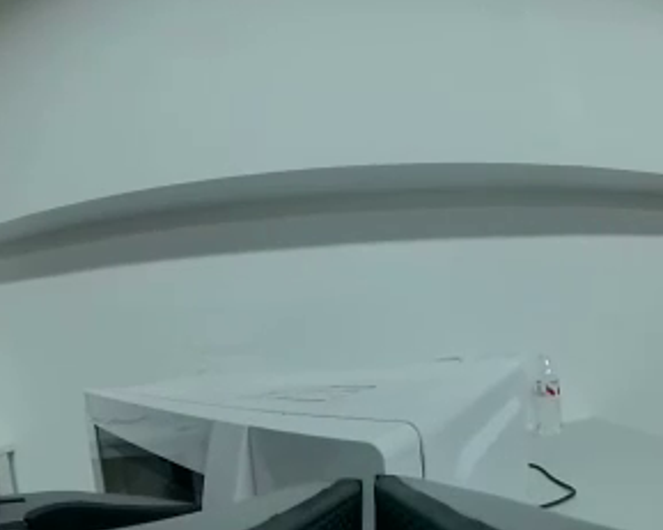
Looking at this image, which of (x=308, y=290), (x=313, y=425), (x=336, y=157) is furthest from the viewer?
(x=308, y=290)

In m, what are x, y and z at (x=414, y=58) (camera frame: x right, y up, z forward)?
(0.226, 0.608, 0.932)

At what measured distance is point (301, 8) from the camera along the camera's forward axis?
1010mm

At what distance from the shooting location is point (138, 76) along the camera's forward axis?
0.992 metres

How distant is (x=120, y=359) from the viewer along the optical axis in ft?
3.097

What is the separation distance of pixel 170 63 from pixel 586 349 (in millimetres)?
1540

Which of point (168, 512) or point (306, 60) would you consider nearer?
point (168, 512)

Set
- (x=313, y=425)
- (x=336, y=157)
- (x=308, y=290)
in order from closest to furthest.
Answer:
(x=313, y=425), (x=336, y=157), (x=308, y=290)

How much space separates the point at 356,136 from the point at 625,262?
36.63 inches

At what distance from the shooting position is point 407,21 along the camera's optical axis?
0.971 m

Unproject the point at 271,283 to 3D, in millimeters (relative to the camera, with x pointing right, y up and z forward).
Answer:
(-165, -49, 959)

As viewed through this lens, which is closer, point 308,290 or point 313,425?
point 313,425

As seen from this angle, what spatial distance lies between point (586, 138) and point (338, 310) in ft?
2.892

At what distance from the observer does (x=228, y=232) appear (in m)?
1.003

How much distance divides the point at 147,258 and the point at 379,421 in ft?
3.437

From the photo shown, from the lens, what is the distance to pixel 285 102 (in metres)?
0.919

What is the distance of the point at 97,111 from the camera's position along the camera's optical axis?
0.976 m

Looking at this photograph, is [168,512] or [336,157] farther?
[336,157]

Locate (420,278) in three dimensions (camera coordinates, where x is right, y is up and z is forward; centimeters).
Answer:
(24.5, -3.6, 93.2)

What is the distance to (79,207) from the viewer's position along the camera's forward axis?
3.038 ft

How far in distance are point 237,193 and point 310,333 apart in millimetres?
436

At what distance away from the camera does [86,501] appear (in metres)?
0.135

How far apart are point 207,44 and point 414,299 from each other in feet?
3.285
